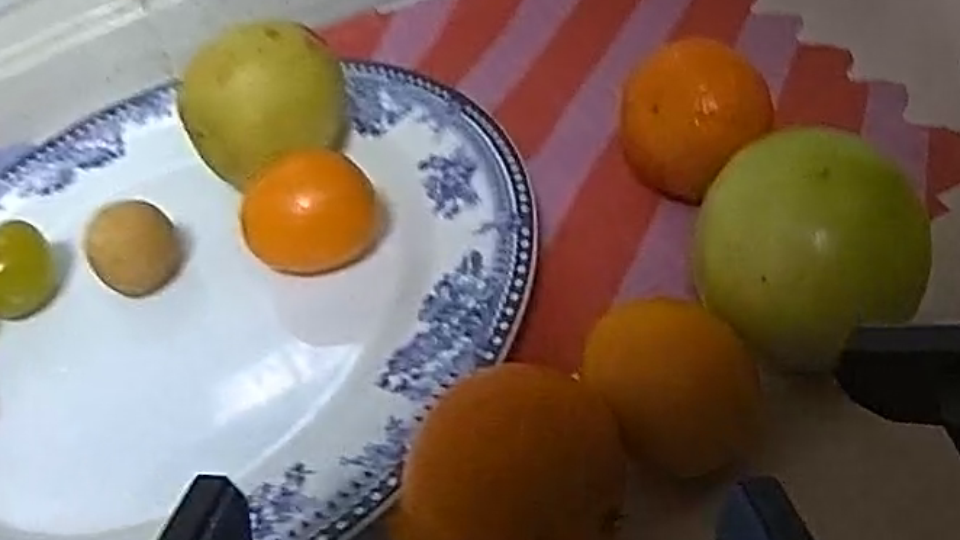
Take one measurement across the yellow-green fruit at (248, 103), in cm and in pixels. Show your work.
Actual size ≈ 4.8 cm
Endpoints: (187, 130), (340, 64)
Apparent size = √((340 - 187)² + (130 - 64)²) = 167 px
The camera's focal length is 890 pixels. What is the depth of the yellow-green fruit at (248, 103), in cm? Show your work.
Depth = focal length · actual size / apparent size = 890 · 4.8 / 167 = 25.6 cm
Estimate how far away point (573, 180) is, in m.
0.245
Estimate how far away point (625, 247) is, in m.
0.221
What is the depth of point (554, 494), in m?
0.136
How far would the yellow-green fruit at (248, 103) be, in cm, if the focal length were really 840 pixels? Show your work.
Depth = focal length · actual size / apparent size = 840 · 4.8 / 167 = 24.1 cm
